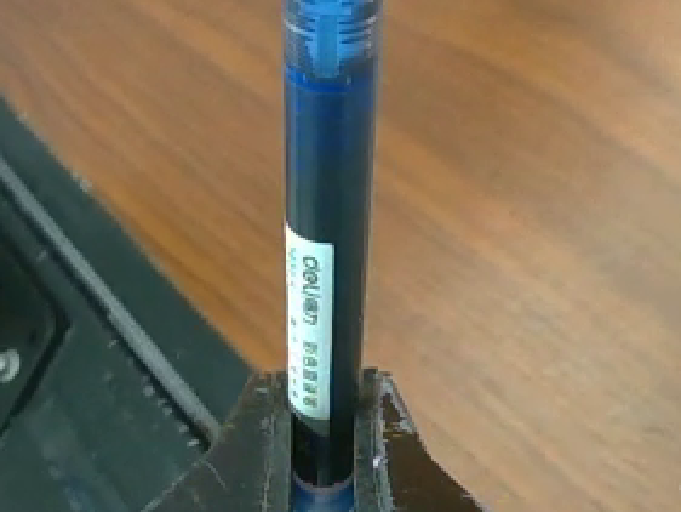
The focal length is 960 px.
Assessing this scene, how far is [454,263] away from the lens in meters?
0.306

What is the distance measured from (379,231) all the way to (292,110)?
0.228 m

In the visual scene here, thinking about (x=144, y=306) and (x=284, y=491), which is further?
(x=144, y=306)

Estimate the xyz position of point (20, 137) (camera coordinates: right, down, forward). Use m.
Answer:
(-0.159, -0.059, 0.474)

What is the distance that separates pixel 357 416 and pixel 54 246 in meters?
0.344

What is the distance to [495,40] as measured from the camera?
31.0cm

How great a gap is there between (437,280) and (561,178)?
5.1 centimetres

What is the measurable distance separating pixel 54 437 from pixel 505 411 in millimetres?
215

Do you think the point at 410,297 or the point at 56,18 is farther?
the point at 56,18

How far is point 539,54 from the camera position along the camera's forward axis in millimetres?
299

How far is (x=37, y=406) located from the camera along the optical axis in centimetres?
42.1

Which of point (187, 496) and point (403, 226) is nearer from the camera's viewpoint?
point (187, 496)

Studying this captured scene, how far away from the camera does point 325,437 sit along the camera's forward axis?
12.5cm

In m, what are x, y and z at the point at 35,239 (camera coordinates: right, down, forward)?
(-0.143, -0.008, 0.445)

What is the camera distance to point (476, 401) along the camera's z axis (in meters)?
0.292

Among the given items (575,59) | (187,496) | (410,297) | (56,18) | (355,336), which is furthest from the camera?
(56,18)

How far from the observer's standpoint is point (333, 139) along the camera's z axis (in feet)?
0.323

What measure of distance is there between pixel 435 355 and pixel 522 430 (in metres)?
0.038

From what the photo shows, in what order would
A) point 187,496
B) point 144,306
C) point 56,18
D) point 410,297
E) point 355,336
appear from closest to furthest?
point 187,496 → point 355,336 → point 410,297 → point 144,306 → point 56,18

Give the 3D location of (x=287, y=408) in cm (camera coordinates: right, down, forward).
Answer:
(-0.7, 2.0, 12.7)

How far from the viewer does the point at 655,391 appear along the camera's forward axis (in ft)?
0.849

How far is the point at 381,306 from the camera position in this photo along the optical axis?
0.320m

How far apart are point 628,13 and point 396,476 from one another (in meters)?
0.219
